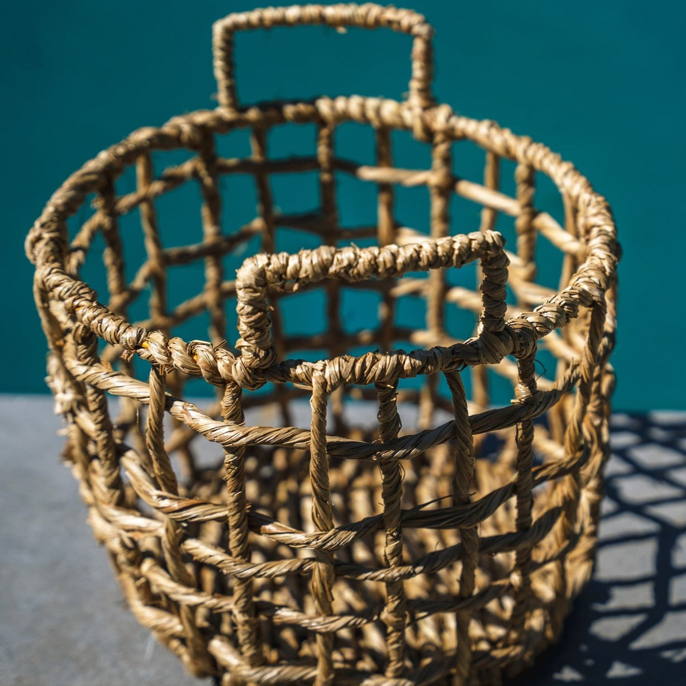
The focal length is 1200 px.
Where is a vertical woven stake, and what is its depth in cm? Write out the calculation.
Pixel: (173, 530)
Edge pixels: (153, 366), (200, 676)
Apparent size = √((200 - 153)² + (676 - 366)²) = 314 px
Actual size ≈ 18.7 cm
Distance = focal length · actual size / apparent size = 1200 · 18.7 / 314 = 71.5 cm
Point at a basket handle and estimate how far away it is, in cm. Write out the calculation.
Pixel: (358, 271)
Edge pixels: (237, 300), (507, 257)
Apparent size = √((507 - 237)² + (300 - 257)²) = 273 px
Actual size ≈ 13.6 cm
Distance = focal length · actual size / apparent size = 1200 · 13.6 / 273 = 59.8 cm
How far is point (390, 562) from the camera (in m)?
0.683
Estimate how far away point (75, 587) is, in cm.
91.8
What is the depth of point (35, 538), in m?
0.967
